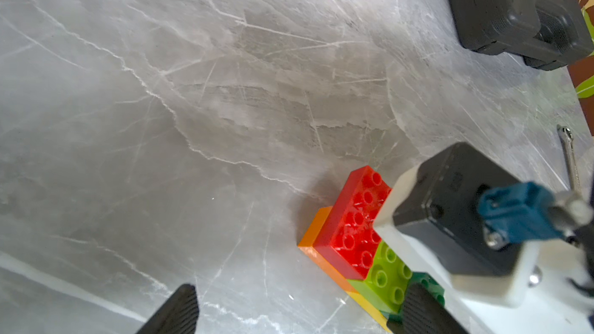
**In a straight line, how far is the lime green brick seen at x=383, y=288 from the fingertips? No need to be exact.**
around 4 inches

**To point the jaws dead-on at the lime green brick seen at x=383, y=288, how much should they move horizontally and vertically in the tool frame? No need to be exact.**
right 2 inches, down 3 inches

